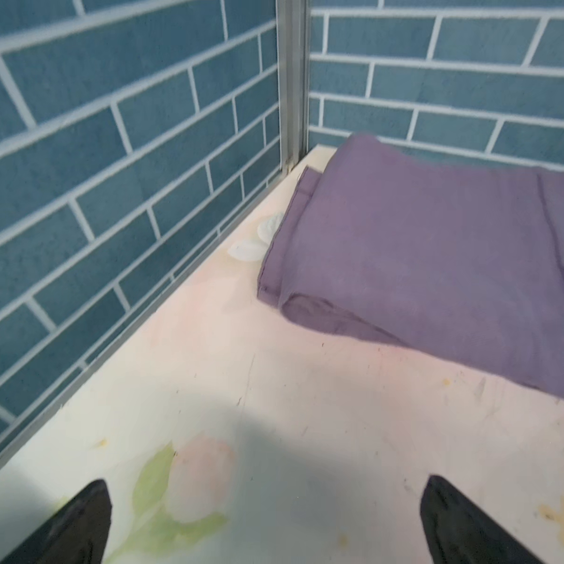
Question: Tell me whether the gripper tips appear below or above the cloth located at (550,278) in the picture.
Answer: The gripper tips appear below the cloth located at (550,278) in the picture.

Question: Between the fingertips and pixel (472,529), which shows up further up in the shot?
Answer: In the shot, the fingertips appear further up.

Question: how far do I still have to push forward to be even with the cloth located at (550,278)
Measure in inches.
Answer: About 5.6in.

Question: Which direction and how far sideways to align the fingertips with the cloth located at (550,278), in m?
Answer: Estimate: 0.203m to the right.

